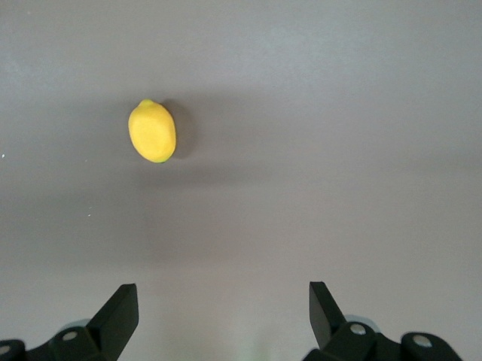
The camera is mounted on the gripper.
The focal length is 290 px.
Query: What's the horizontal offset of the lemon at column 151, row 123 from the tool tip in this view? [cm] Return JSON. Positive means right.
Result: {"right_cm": -11.1}
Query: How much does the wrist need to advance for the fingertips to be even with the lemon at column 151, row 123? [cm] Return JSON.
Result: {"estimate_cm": 24.7}
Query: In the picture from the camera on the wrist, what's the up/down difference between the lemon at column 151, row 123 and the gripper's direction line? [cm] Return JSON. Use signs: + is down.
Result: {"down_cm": -11.1}
